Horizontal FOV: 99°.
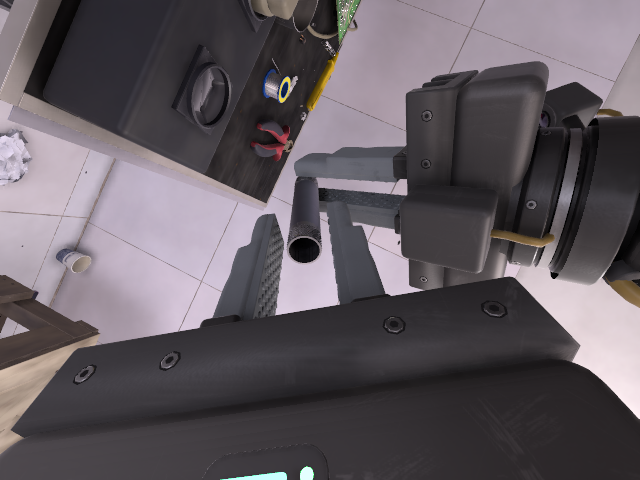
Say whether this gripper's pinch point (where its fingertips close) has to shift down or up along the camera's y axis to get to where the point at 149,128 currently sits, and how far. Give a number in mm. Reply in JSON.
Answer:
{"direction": "up", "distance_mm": 63}

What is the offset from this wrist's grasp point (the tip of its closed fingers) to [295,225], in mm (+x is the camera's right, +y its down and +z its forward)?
(-4, 2, -15)

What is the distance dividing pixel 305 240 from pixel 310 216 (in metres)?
0.015

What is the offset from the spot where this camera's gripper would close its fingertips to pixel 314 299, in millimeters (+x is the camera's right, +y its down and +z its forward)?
(-12, 227, 854)

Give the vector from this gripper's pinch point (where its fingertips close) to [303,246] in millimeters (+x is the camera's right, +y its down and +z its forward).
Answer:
(0, 13, -5)

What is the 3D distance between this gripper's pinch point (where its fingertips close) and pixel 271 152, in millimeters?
371

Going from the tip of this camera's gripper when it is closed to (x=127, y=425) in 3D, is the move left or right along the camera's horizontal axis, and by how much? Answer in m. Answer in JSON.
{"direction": "left", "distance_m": 0.027}

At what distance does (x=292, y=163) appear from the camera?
1018mm

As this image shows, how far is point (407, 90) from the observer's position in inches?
38.41

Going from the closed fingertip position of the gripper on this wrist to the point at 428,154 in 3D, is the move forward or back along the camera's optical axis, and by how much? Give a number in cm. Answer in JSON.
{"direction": "back", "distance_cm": 2.9}

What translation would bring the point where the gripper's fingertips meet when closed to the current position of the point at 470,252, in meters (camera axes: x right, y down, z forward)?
(0.071, 0.014, -0.038)

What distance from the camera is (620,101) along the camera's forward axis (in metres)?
0.932

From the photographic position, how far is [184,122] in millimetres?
203

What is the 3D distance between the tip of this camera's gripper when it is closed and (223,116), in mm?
139

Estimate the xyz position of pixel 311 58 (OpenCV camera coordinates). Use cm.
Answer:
(-1.6, -33.6, 50.9)

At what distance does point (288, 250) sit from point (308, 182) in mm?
69

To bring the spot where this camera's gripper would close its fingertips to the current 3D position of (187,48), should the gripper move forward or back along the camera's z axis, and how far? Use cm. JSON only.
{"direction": "forward", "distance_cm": 2.5}

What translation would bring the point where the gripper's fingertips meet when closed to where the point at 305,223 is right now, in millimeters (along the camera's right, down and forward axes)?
(1, 1, -16)

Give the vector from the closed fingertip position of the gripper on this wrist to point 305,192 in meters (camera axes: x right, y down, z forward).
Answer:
(0.000, -0.020, 0.017)
